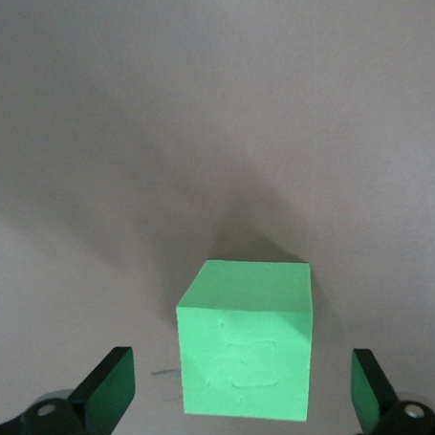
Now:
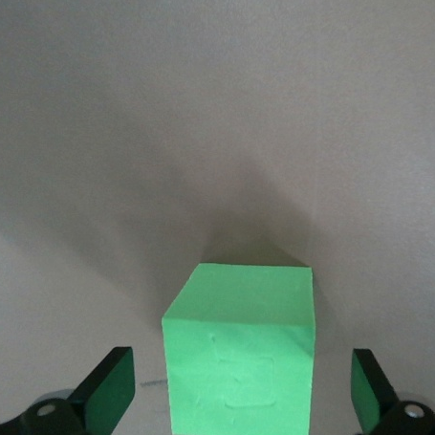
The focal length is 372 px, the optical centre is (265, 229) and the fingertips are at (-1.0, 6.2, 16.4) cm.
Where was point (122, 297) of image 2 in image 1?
[136, 291]
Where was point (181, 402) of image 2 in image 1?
[192, 382]
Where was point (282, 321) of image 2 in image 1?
[283, 309]
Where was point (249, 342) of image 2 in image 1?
[254, 328]
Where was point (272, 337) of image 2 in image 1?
[275, 322]
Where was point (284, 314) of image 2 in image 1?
[285, 302]
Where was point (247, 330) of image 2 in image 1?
[252, 316]
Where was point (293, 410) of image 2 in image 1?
[294, 389]
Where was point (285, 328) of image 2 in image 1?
[286, 315]
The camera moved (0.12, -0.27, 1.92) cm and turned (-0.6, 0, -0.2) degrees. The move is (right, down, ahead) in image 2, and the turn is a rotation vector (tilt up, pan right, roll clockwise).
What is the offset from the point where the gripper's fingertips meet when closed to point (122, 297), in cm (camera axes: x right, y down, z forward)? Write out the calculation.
Match in image 1: (136, 291)
Lens distortion: small
Without the rotation = (136, 291) rotated by (0.6, 0, 0.2) degrees = (136, 287)
Disparity in x = 136 − 122 = 14 px
Pixels from centre = 136 − 265 = -129 px
Depth = (focal length × move right − pixels from centre × move ahead) / disparity = (372 × 0.12 − (-129) × 1.92) / 14 = (44.64 − (-247.68)) / 14 = 292.32 / 14 = 20.9 cm
Right of the camera = (x − centre x) × depth / focal length = (122 − 265) × 20.9 / 372 = -8.0 cm
Down from the camera = (y − centre y) × depth / focal length = (297 − 229) × 20.9 / 372 = 3.8 cm
From the fingertips = (right, down, depth) − fingertips = (-8.0, 3.8, 20.9) − (-1.0, 6.2, 16.4) = (-7.0, -2.4, 4.5) cm
Is that point where the fingertips would close? no
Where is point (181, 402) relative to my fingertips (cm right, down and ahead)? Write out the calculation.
Match in image 1: (192, 382)
Lens distortion: small
Without the rotation = (192, 382) rotated by (0.6, 0, 0.2) degrees = (192, 377)
Disparity in y = 377 − 402 = -25 px
Pixels from centre = 377 − 229 = 148 px
Depth = (focal length × move down − pixels from centre × move ahead) / disparity = (372 × (-0.27) − 148 × 1.92) / (-25) = (-100.44 − 284.16) / (-25) = -384.6 / (-25) = 15.4 cm
Right of the camera = (x − centre x) × depth / focal length = (181 − 265) × 15.4 / 372 = -3.5 cm
Down from the camera = (y − centre y) × depth / focal length = (402 − 229) × 15.4 / 372 = 7.2 cm
From the fingertips = (right, down, depth) − fingertips = (-3.5, 7.2, 15.4) − (-1.0, 6.2, 16.4) = (-2.5, 1.0, -1.0) cm
Is that point where the fingertips would close? maybe
